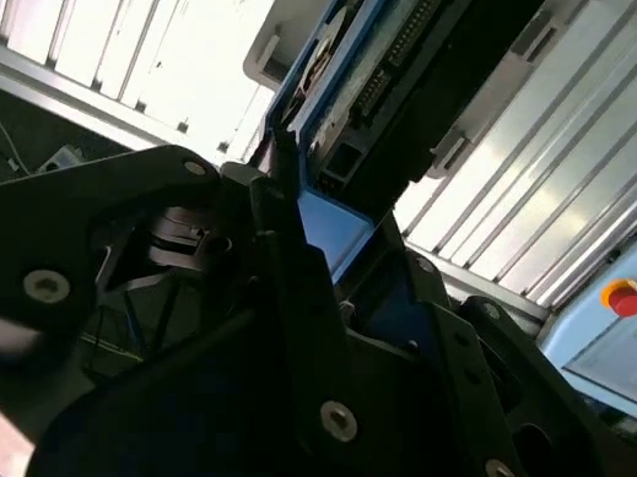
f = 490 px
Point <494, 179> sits 464 mm from the camera.
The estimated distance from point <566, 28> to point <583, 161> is 126 mm.
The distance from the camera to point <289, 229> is 102 mm.
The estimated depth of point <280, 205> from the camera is 109 mm.
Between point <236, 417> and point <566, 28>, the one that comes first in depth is point <236, 417>.
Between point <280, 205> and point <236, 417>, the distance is 52 mm.
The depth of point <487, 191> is 470 mm.
